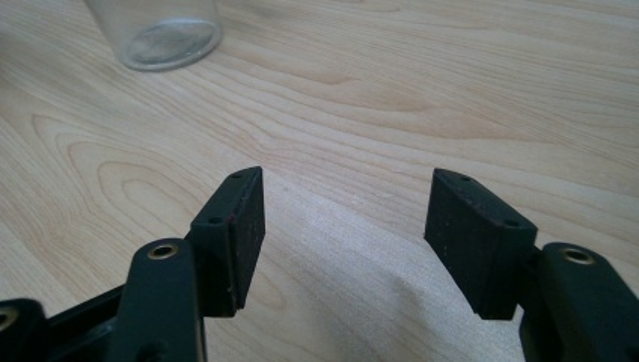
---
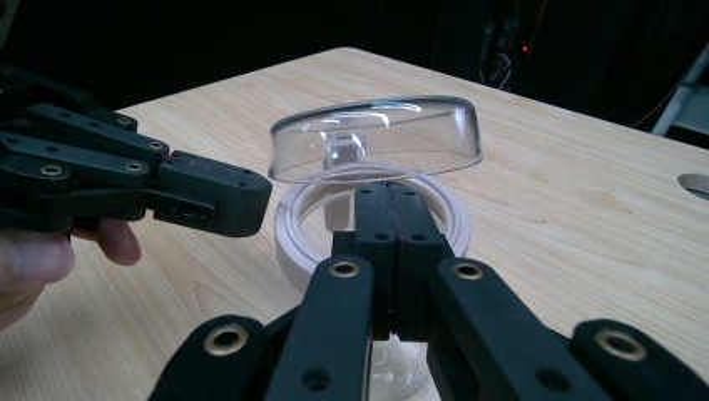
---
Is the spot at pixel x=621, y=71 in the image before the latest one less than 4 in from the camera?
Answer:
no
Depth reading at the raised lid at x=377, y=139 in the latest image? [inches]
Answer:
The camera is 4 in from the raised lid at x=377, y=139 in the latest image.
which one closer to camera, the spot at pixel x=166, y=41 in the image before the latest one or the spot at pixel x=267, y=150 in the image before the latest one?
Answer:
That would be the spot at pixel x=267, y=150 in the image before the latest one.
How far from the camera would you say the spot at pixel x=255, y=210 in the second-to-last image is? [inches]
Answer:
Close to 4 in.
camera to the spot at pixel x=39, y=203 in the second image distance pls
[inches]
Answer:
4 in from the camera.
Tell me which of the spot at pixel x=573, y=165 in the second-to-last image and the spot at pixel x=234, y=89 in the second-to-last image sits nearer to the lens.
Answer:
I'd say the spot at pixel x=573, y=165 in the second-to-last image.
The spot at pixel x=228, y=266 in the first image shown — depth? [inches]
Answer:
3 in, roughly.
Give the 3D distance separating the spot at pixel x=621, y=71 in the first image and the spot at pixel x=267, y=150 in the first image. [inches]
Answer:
Approximately 8 in.
